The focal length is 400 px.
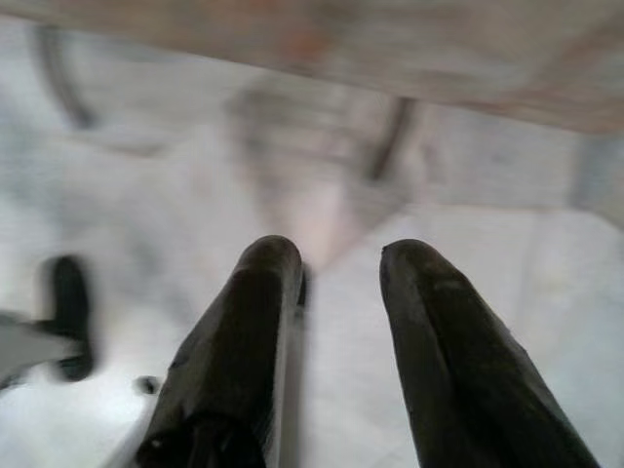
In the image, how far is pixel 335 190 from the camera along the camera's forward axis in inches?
24.22

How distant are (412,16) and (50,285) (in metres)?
0.644

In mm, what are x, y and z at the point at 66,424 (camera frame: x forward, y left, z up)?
(646, 402, -325)

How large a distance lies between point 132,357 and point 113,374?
44mm

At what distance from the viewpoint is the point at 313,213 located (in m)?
0.618

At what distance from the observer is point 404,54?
0.881 feet

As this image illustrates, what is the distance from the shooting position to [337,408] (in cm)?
63.8

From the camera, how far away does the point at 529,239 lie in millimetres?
628

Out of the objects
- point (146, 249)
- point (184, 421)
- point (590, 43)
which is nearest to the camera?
point (184, 421)

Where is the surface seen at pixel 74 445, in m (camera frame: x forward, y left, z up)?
(0.649, 0.391, -0.360)

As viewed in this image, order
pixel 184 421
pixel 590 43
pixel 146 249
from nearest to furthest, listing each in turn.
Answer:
pixel 184 421 < pixel 590 43 < pixel 146 249

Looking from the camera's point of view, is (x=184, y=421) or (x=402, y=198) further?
(x=402, y=198)

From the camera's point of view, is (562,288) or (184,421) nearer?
(184,421)

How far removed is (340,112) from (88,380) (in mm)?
595

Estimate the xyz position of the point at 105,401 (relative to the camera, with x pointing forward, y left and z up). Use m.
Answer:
(0.640, 0.335, -0.283)

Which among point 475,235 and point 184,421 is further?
point 475,235

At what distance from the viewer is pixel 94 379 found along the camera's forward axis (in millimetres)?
636

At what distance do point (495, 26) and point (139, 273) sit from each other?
1.896 ft

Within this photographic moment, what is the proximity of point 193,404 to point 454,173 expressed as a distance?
0.594 metres

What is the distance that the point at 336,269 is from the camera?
62.6 cm

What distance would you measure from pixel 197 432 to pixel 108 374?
646 millimetres

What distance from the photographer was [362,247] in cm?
62.5

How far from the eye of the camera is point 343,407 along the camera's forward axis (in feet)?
2.092
